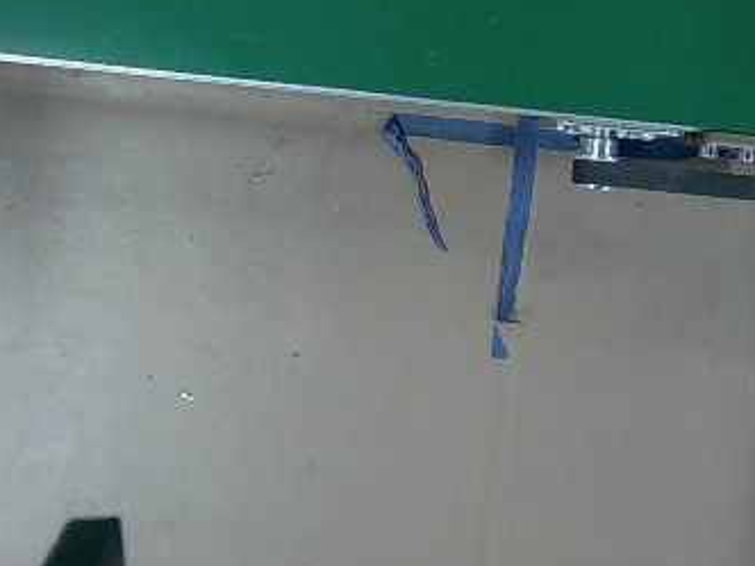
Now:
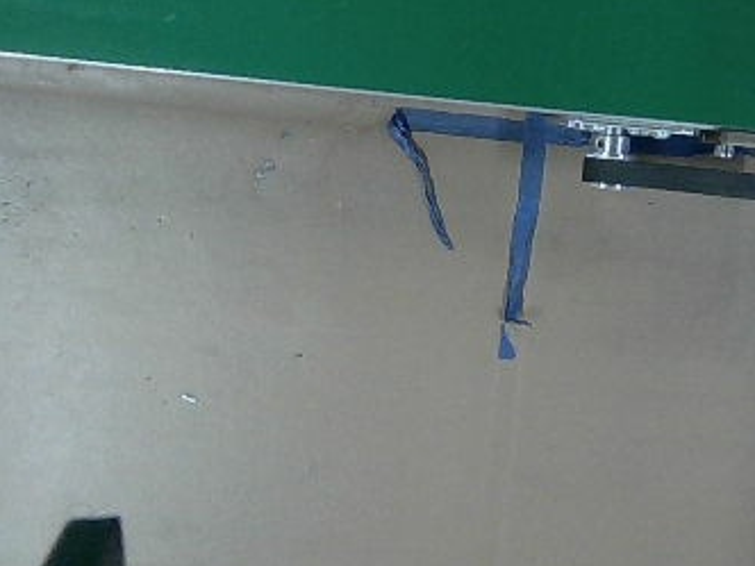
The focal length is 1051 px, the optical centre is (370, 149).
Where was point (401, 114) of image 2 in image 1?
[396, 119]
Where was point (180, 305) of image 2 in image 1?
[181, 306]
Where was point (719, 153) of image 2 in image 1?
[703, 154]
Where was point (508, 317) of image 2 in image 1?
[500, 317]
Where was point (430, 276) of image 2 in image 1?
[425, 276]
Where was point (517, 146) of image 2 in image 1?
[509, 150]
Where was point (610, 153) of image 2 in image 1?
[599, 155]
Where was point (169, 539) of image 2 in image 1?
[169, 537]
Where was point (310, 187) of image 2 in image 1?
[308, 190]
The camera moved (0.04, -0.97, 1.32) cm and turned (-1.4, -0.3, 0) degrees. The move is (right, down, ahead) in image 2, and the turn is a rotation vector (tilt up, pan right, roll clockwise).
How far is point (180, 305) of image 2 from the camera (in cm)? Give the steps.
Same point in image 1: (181, 306)
Lens distortion: small
Corrected for the turn = (181, 306) rotated by (1.4, 0.3, 0) degrees = (187, 280)
Shift in y = 280 - 305 = -25 px
Pixels from centre = 280 - 149 = 131 px
Depth = (focal length * move down - pixels from centre * move ahead) / shift = (1051 * (-0.97) - 131 * 1.32) / (-25) = (-1019.47 - 172.92) / (-25) = -1192.39 / (-25) = 47.7 cm
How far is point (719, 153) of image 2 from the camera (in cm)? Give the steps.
Same point in image 1: (703, 154)
Lens distortion: small
Corrected for the turn = (703, 154) rotated by (1.4, 0.3, 0) degrees = (709, 128)
Shift in y = 128 - 153 = -25 px
Pixels from centre = 128 - 149 = -21 px
Depth = (focal length * move down - pixels from centre * move ahead) / shift = (1051 * (-0.97) - (-21) * 1.32) / (-25) = (-1019.47 - (-27.72)) / (-25) = -991.75 / (-25) = 39.7 cm
